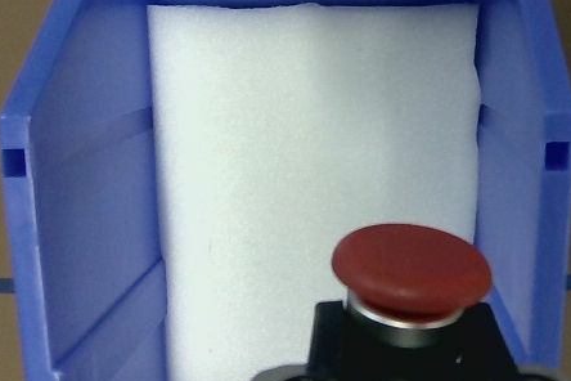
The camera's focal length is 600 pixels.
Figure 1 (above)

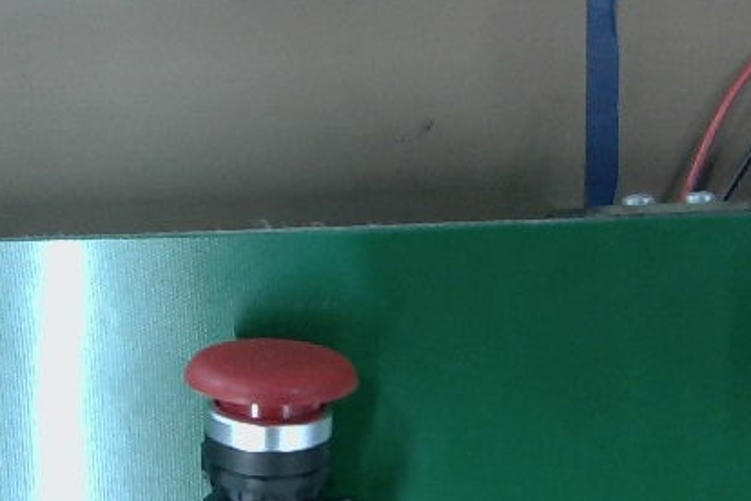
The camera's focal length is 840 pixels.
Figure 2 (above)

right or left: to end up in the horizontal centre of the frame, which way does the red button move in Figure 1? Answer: left
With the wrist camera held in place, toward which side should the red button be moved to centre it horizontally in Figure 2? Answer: right
